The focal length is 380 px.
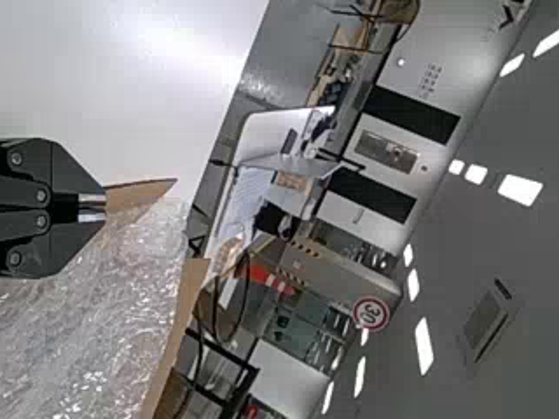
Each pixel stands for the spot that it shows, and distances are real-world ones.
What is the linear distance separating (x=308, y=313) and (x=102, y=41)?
11948mm

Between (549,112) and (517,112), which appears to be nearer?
(549,112)

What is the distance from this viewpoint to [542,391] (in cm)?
270.5

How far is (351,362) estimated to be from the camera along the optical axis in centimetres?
957.1

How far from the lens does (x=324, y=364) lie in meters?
11.645

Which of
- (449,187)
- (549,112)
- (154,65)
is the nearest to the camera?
(154,65)

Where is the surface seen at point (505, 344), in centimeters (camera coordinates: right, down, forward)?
(197.3, 118.7, 340.8)

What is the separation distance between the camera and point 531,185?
4.437 m

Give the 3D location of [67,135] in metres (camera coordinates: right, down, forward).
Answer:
(-0.179, -0.063, 0.307)

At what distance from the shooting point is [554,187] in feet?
12.986

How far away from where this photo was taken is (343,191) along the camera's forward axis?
10.887 metres

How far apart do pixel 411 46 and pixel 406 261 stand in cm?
537.5

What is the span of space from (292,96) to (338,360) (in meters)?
9.661

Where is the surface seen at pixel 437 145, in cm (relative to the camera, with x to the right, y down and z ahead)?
(402.7, -163.8, 989.6)

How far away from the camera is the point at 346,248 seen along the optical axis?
36.315ft

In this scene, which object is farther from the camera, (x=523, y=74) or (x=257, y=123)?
(x=523, y=74)

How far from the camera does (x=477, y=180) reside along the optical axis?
6709mm

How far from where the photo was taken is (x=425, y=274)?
7.073m

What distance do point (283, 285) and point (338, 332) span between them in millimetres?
7223

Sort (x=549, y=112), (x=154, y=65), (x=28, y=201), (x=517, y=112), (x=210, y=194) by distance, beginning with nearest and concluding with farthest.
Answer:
(x=28, y=201) < (x=154, y=65) < (x=210, y=194) < (x=549, y=112) < (x=517, y=112)

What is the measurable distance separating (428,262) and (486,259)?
2540 millimetres

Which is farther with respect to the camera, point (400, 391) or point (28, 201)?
point (400, 391)

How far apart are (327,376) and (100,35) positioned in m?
12.448
